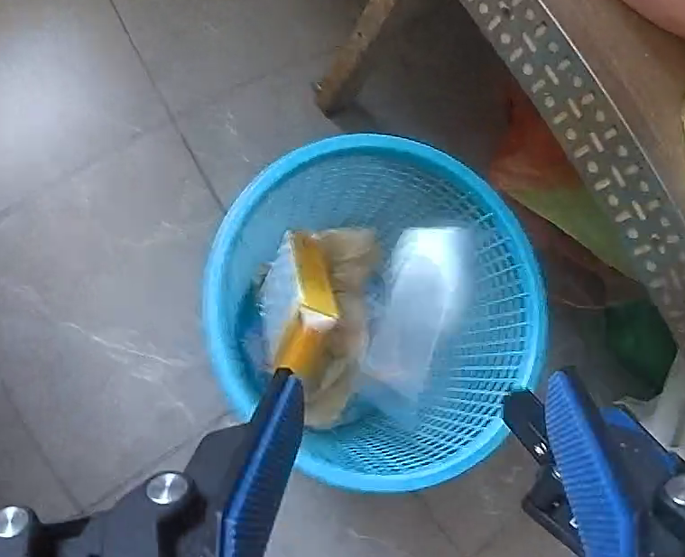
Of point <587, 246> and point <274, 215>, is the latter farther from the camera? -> no
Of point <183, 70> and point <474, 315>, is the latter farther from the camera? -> no
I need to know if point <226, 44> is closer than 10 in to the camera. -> no
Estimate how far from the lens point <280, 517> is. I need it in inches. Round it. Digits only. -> 21
